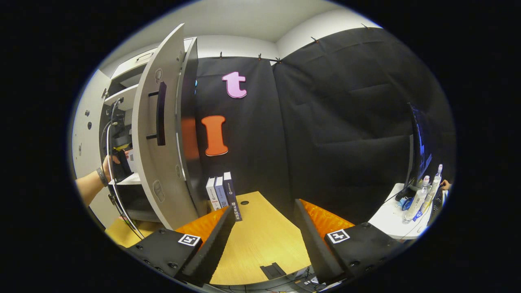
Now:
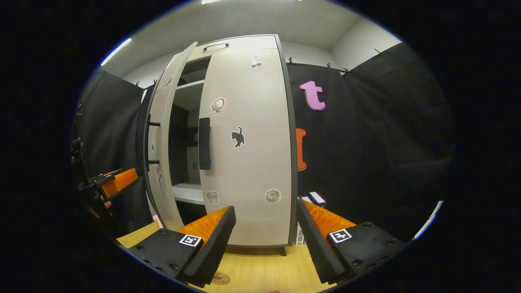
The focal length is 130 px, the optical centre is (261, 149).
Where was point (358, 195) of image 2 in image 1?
[291, 177]
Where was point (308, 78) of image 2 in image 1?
[233, 70]
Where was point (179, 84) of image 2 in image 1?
[119, 88]
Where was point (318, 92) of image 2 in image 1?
[240, 82]
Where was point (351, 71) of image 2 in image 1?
[282, 60]
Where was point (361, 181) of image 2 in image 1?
[291, 163]
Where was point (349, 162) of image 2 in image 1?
[274, 145]
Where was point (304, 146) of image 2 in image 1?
[223, 131]
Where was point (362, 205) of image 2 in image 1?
[298, 187]
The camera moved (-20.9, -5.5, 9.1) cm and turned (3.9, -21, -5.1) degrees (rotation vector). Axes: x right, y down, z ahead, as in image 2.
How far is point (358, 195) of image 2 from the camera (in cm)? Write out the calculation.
Same point in image 1: (291, 177)
Lens distortion: too large to triangulate
Depth by eye ≈ 77.0 cm
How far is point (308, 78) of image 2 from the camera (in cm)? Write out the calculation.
Same point in image 1: (233, 70)
Lens distortion: too large to triangulate
Depth by eye ≈ 84.2 cm
